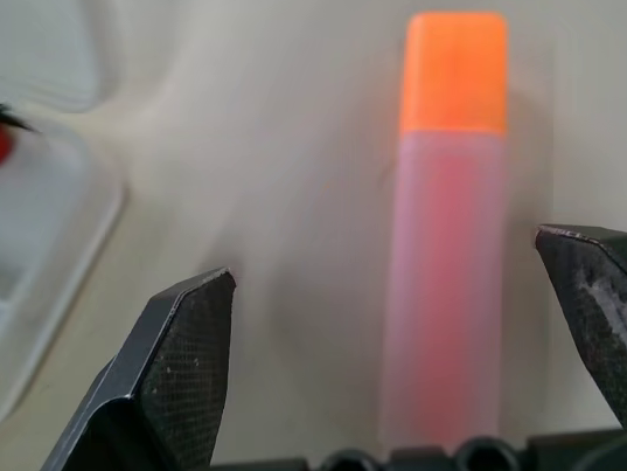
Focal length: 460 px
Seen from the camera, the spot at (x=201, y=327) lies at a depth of 83 millimeters.
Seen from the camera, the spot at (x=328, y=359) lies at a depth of 104 millimeters.
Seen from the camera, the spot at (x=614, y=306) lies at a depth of 72 millimeters.
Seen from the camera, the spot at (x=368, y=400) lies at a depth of 102 millimeters.
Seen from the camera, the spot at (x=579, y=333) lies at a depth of 84 millimeters.
